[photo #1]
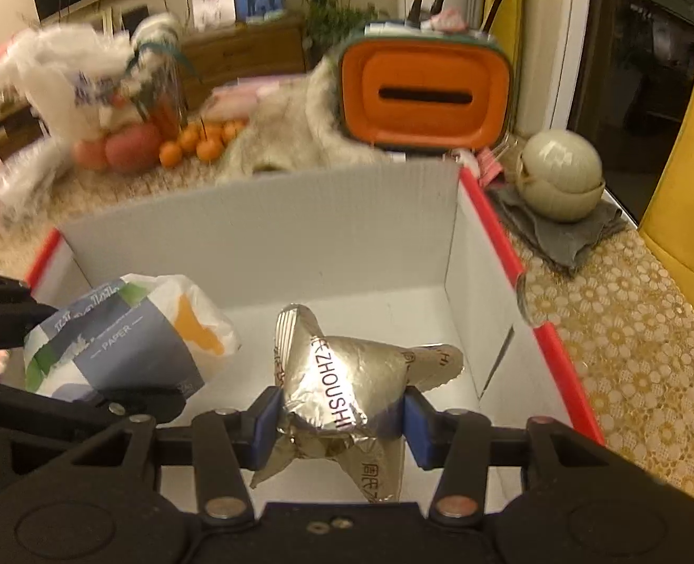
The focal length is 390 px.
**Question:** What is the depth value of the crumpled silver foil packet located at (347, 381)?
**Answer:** ~13.1 centimeters

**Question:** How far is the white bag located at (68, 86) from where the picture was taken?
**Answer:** ~33.5 centimeters

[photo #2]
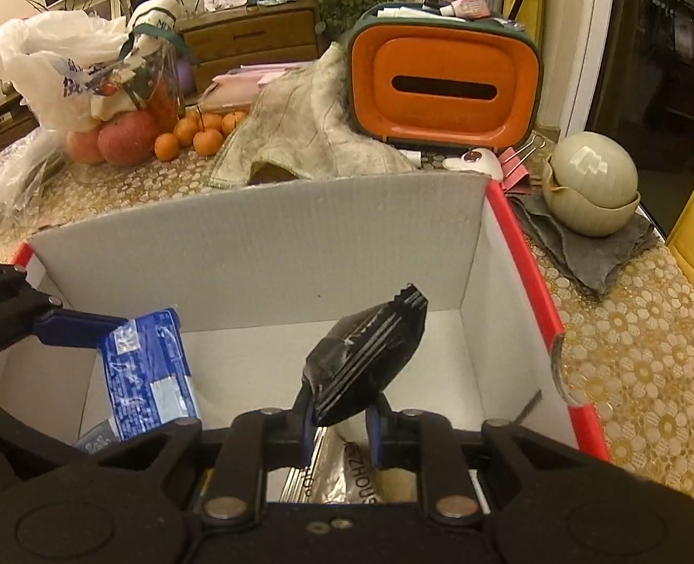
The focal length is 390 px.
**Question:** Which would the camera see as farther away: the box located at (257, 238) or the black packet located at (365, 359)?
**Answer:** The box

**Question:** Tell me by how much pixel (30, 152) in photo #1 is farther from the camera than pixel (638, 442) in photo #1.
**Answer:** ~22.7 centimeters

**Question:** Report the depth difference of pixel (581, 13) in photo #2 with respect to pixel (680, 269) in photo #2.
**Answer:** ~61.2 centimeters

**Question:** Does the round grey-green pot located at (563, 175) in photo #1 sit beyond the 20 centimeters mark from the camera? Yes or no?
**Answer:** Yes

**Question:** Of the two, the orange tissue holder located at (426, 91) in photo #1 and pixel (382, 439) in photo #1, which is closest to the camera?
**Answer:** Pixel (382, 439) in photo #1

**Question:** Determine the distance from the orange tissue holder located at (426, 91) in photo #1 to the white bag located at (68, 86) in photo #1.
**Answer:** ~41.6 centimeters

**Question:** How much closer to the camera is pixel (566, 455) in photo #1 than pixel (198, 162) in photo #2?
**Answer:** 34.5 centimeters

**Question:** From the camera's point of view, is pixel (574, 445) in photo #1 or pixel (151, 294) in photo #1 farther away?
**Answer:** Pixel (151, 294) in photo #1

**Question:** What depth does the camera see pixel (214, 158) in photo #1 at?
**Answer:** ~45.8 centimeters

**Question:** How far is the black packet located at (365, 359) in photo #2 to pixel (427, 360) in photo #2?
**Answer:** ~13.2 centimeters

